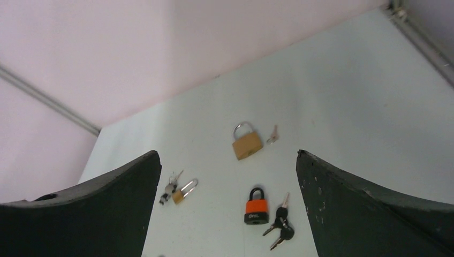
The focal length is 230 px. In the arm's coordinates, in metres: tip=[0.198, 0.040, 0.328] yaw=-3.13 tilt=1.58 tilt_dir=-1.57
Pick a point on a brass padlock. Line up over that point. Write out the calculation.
Brass padlock: pixel (246, 144)
Spot straight below the gripper: (327, 253)
Error right in the image ≈ -0.118 m
Error up in the image ≈ 0.242 m
Image right, in the arm's axes = (cos(yaw), sin(yaw)) = (cos(-3.13), sin(-3.13)) = (-1.000, -0.012)
Image up, in the arm's axes = (-sin(yaw), cos(yaw)) = (0.012, -1.000)
Move = error right * image right + error up * image up = -0.118 * (-1.000, -0.012) + 0.242 * (0.012, -1.000) = (0.121, -0.241) m
Goal = tip + move = (0.198, 0.040) + (0.121, -0.241) = (0.319, -0.201) m
Length of the move = sqrt(0.121^2 + (-0.241)^2) = 0.270 m
Already lined up (within 0.02 m)? 0.270 >= 0.02, so no
